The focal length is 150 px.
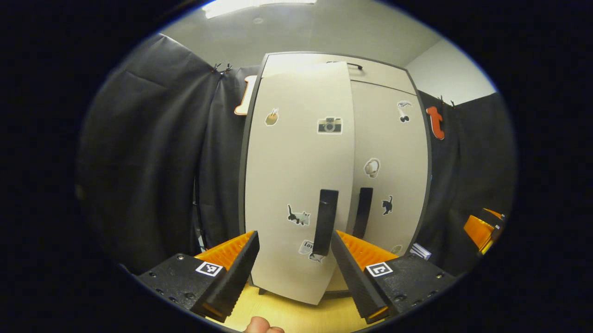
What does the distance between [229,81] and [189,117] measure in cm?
45.8

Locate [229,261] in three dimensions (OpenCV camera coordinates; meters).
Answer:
(-0.048, 0.076, 0.079)

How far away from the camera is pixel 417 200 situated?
0.31 meters

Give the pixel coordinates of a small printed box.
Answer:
(419, 251)

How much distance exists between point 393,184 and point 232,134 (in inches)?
31.77

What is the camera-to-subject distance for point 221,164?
2.510ft

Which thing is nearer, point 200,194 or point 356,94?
point 356,94

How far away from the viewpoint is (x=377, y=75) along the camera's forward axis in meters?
0.34

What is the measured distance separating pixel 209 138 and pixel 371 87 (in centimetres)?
84.3

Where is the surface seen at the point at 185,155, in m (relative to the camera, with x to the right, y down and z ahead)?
(-0.566, -0.074, 0.594)

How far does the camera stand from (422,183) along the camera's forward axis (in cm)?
30.7

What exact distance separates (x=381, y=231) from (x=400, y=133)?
0.31m

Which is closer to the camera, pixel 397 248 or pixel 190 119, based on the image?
pixel 397 248

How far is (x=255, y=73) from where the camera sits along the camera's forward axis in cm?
77.6

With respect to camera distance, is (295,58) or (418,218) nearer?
(418,218)

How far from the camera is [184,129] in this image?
22.43 inches

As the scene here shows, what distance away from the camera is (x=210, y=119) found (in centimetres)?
74.8

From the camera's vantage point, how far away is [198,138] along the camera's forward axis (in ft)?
2.26
